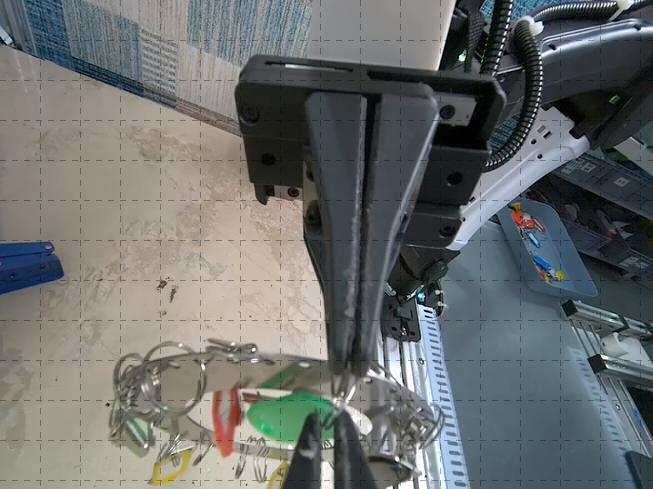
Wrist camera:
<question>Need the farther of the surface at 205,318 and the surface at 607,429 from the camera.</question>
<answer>surface at 607,429</answer>
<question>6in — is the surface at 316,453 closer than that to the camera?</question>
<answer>Yes</answer>
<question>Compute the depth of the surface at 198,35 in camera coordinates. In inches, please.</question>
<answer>23.4</answer>
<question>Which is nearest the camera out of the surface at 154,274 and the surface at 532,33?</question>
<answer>surface at 532,33</answer>
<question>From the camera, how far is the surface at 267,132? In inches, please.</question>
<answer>5.0</answer>
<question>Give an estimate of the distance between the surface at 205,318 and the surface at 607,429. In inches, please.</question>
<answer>28.3</answer>
